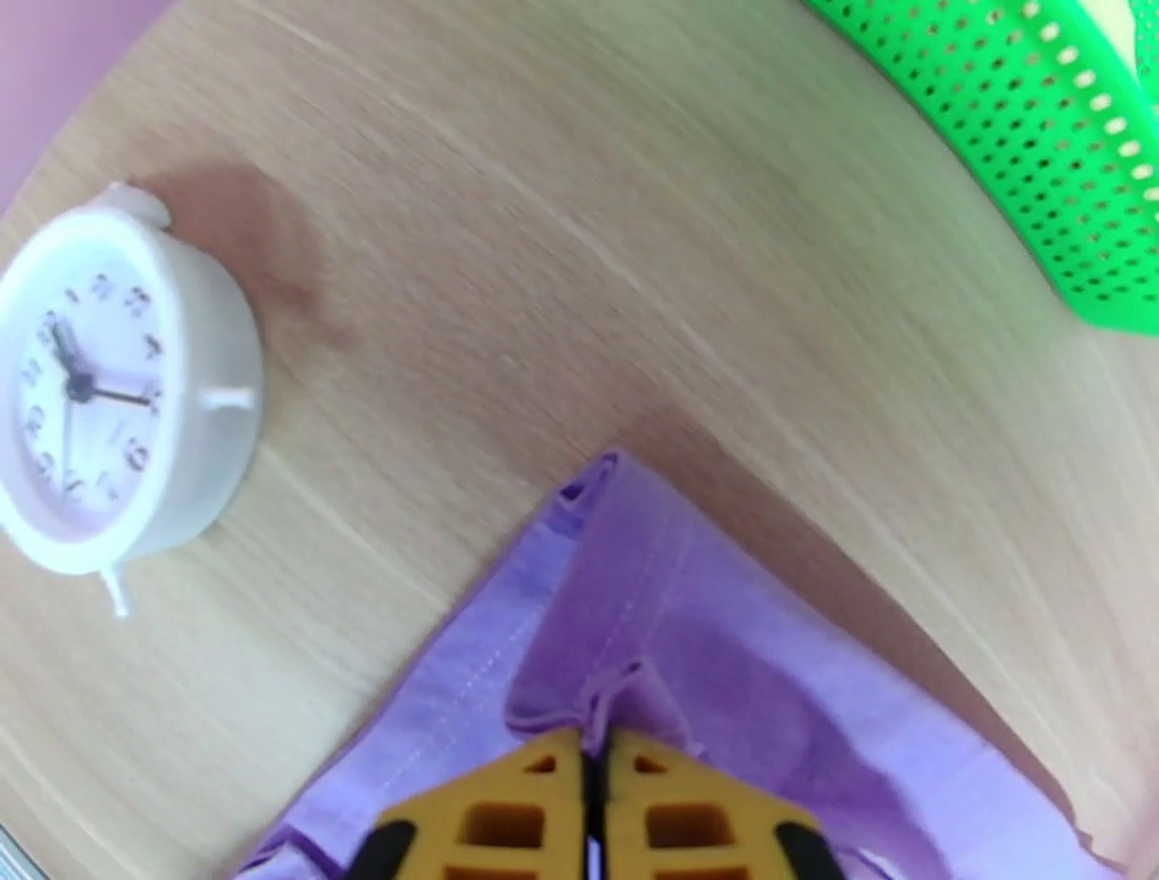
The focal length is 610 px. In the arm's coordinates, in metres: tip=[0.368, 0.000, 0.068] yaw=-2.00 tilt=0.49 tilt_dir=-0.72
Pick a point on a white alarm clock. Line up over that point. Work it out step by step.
White alarm clock: pixel (131, 349)
Going straight down, the gripper lands at: (559, 639)
Gap right in the picture ≈ -0.105 m
Gap up in the picture ≈ 0.071 m
Picture right, in the arm's axes = (cos(yaw), sin(yaw)) = (cos(-2.00), sin(-2.00)) = (-0.416, -0.909)
Picture up, in the arm's axes = (-sin(yaw), cos(yaw)) = (0.909, -0.416)
Move = gap right * picture right + gap up * picture up = -0.105 * (-0.416, -0.909) + 0.071 * (0.909, -0.416) = (0.108, 0.066) m
New position = tip + move = (0.368, 0.000) + (0.108, 0.066) = (0.476, 0.066) m
Length of the move = sqrt(0.108^2 + 0.066^2) = 0.127 m
Lined up before moving (within 0.02 m)? 0.127 >= 0.02, so no
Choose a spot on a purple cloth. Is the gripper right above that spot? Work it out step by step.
Purple cloth: pixel (622, 612)
Going straight down, the gripper lands at: (559, 639)
Gap right in the picture ≈ 0.016 m
Gap up in the picture ≈ 0.006 m
Picture right, in the arm's axes = (cos(yaw), sin(yaw)) = (cos(-2.00), sin(-2.00)) = (-0.416, -0.909)
Picture up, in the arm's axes = (-sin(yaw), cos(yaw)) = (0.909, -0.416)
Move = gap right * picture right + gap up * picture up = 0.016 * (-0.416, -0.909) + 0.006 * (0.909, -0.416) = (-0.001, -0.017) m
New position = tip + move = (0.368, 0.000) + (-0.001, -0.017) = (0.367, -0.017) m
Length of the move = sqrt((-0.001)^2 + (-0.017)^2) = 0.017 m
Lined up (within 0.02 m)? 0.017 < 0.02, so yes
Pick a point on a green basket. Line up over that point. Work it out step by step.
Green basket: pixel (1023, 87)
Going straight down, the gripper lands at: (559, 639)
Gap right in the picture ≈ 0.112 m
Gap up in the picture ≈ 0.145 m
Picture right, in the arm's axes = (cos(yaw), sin(yaw)) = (cos(-2.00), sin(-2.00)) = (-0.416, -0.909)
Picture up, in the arm's axes = (-sin(yaw), cos(yaw)) = (0.909, -0.416)
Move = gap right * picture right + gap up * picture up = 0.112 * (-0.416, -0.909) + 0.145 * (0.909, -0.416) = (0.085, -0.162) m
New position = tip + move = (0.368, 0.000) + (0.085, -0.162) = (0.453, -0.162) m
Length of the move = sqrt(0.085^2 + (-0.162)^2) = 0.183 m
Lined up before moving (within 0.02 m)? 0.183 >= 0.02, so no
